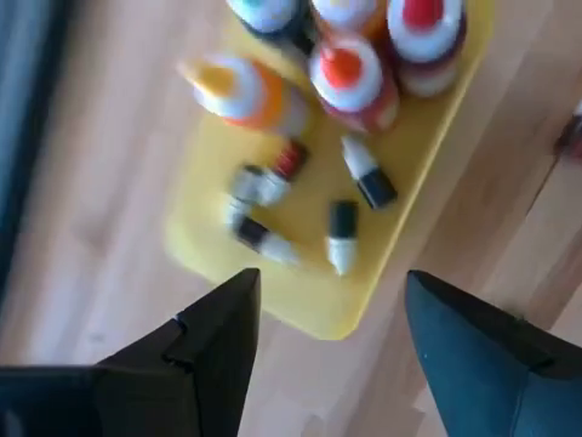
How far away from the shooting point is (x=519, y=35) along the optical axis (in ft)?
0.69

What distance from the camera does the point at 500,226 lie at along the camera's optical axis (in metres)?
0.22

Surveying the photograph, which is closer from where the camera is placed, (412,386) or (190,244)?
(412,386)

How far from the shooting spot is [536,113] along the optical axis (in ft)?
0.69

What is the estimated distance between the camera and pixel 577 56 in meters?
0.20

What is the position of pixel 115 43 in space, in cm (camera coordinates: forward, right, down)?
(29.6, -13.0, -13.0)

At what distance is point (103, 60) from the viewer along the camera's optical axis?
0.30 m

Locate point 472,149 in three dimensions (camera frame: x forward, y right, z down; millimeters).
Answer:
(224, 105, -40)

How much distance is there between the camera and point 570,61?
7.97 inches

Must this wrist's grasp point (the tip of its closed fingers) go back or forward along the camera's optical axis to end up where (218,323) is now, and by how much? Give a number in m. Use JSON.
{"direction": "back", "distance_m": 0.037}

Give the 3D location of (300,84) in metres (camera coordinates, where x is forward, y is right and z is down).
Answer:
(0.241, 0.006, -0.082)

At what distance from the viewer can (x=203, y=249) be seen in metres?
0.28

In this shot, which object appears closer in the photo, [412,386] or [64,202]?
[412,386]

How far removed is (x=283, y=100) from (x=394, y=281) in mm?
131

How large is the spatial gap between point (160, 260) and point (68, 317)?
116 mm

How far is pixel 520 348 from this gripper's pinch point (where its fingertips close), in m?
0.05

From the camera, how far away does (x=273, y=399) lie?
29.0 centimetres

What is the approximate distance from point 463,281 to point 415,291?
156mm

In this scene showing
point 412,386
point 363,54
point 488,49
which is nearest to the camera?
point 363,54

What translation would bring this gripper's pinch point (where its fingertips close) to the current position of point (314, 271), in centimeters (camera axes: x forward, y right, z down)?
(12.9, 0.1, 1.2)

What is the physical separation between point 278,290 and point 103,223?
18.0cm

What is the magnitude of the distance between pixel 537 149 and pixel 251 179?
0.554 ft

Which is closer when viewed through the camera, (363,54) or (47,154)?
(363,54)

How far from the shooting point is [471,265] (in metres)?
0.23

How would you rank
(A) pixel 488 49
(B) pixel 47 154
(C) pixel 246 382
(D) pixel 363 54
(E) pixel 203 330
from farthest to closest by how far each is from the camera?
(B) pixel 47 154 > (A) pixel 488 49 > (D) pixel 363 54 > (C) pixel 246 382 > (E) pixel 203 330

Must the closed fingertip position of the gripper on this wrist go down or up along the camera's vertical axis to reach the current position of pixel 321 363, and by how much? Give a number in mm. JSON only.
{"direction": "down", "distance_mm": 81}

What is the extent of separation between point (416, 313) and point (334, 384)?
0.20m
